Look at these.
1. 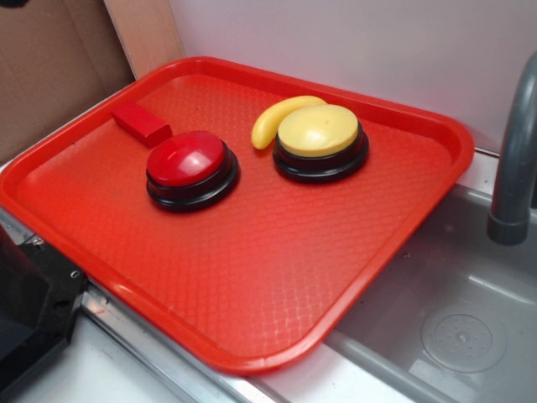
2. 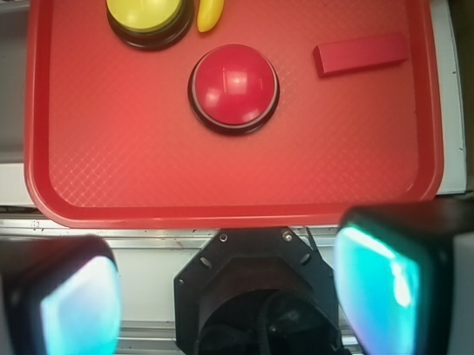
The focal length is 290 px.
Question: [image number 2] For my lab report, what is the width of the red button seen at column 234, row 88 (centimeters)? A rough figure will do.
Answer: 8 cm

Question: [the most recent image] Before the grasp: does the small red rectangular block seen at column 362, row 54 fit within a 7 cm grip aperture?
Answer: yes

